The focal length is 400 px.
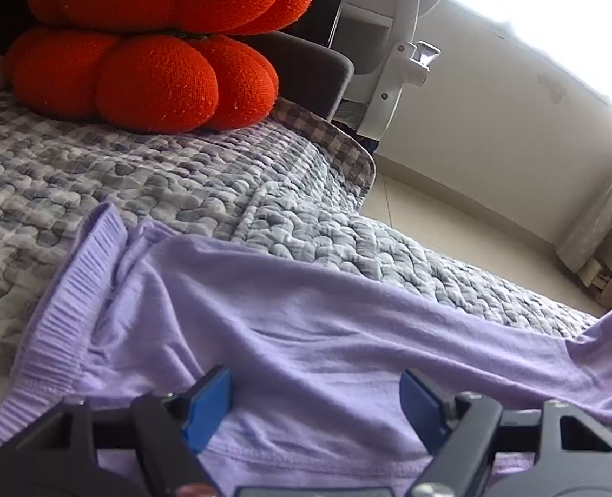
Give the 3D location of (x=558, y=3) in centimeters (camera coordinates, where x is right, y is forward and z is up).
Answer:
(140.6, 164.9, 143.3)

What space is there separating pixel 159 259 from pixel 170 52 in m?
0.267

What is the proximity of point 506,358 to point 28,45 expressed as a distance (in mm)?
555

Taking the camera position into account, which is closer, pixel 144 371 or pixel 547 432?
pixel 547 432

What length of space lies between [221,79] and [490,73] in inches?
78.15

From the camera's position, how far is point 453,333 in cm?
21.7

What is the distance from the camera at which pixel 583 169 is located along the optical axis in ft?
6.532

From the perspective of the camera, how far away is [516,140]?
201.0 centimetres

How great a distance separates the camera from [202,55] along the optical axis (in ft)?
1.377

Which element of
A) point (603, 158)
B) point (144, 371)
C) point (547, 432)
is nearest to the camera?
point (547, 432)

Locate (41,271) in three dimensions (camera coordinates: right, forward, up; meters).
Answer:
(-0.139, 0.180, -0.009)

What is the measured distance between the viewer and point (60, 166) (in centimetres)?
26.8

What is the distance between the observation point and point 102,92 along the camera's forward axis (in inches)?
13.31

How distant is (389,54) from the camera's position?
812mm

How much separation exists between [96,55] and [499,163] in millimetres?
2201

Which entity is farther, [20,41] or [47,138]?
[20,41]

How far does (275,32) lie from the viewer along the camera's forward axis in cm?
59.8

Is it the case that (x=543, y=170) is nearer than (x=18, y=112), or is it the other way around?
(x=18, y=112)

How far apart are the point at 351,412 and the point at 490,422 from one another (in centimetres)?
7.8

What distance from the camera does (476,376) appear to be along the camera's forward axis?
0.186m

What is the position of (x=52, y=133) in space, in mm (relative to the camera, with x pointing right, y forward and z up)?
(-234, 312, 112)

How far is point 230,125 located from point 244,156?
5.9 centimetres

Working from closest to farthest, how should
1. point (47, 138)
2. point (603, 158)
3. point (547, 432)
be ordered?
point (547, 432) < point (47, 138) < point (603, 158)
